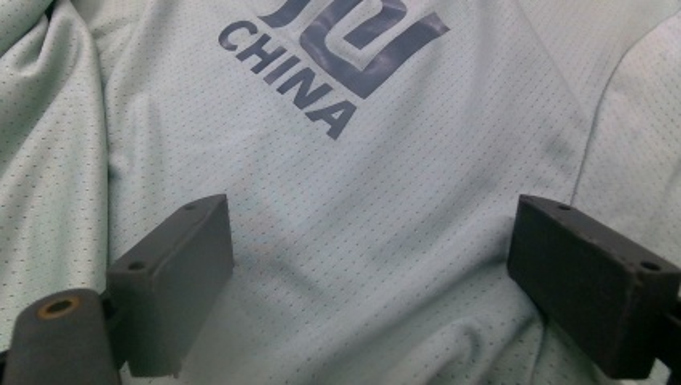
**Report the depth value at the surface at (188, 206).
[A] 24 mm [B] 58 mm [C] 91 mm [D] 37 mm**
[C]

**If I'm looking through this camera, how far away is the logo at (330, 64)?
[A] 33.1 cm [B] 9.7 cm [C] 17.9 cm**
[C]

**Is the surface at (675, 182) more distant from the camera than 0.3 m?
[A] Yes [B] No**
[B]

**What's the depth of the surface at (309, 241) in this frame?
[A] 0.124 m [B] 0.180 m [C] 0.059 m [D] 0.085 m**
[A]

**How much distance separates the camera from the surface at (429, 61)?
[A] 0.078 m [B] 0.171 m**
[B]

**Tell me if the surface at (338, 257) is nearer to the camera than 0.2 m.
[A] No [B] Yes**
[B]

